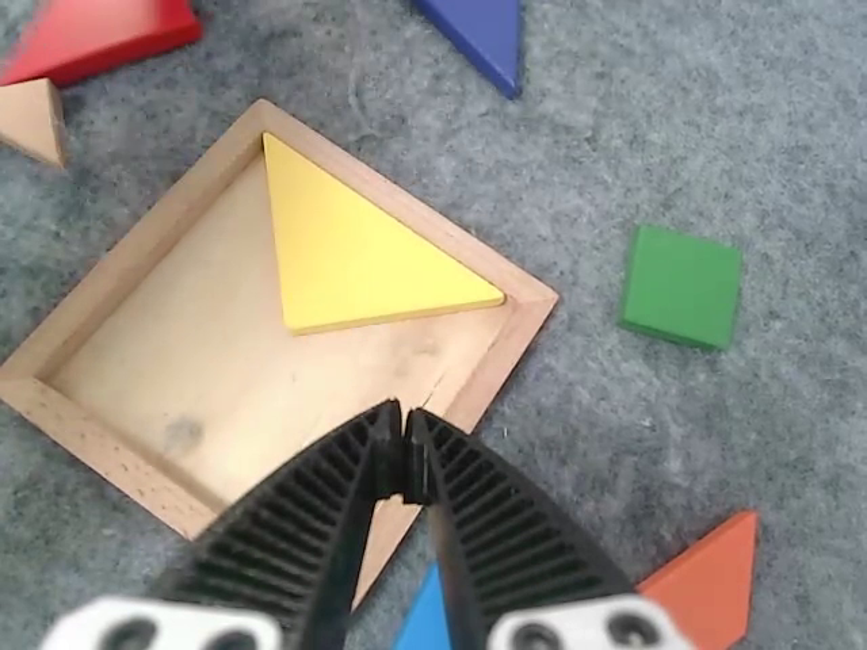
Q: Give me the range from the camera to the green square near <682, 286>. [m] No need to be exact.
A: 0.20 metres
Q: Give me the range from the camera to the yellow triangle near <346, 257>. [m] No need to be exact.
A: 0.19 metres
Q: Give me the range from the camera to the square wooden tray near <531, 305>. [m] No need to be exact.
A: 0.20 metres
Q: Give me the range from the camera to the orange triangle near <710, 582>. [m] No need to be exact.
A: 0.18 metres
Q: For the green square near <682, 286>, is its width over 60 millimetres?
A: nope
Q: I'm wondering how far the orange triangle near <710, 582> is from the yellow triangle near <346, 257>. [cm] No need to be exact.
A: 15 centimetres
